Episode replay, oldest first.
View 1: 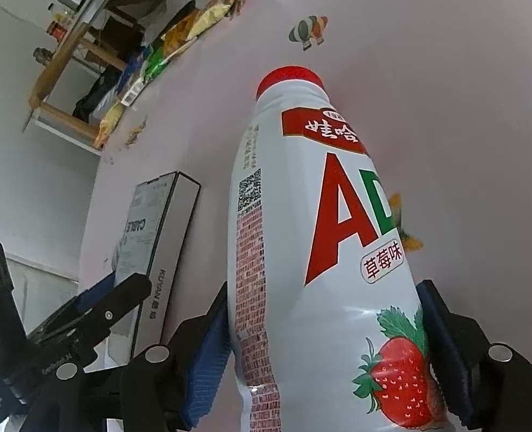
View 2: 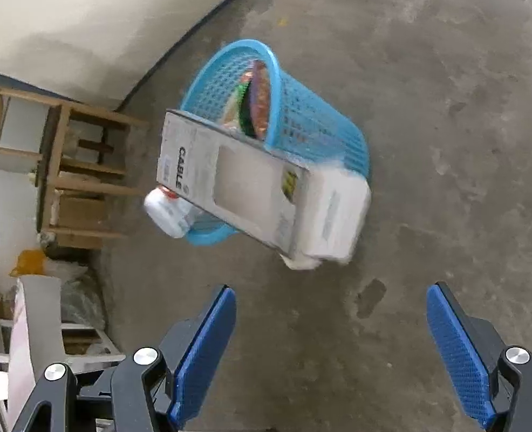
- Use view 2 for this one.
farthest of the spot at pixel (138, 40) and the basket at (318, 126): the spot at pixel (138, 40)
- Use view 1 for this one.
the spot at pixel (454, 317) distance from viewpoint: 8.1 cm
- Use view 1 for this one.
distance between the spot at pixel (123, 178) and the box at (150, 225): 21.5 cm
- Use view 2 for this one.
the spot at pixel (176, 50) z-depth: 116.1 cm
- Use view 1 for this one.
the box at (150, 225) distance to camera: 24.5 cm
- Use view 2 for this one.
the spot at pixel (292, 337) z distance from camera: 55.3 cm
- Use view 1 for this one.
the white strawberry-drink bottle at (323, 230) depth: 9.4 cm
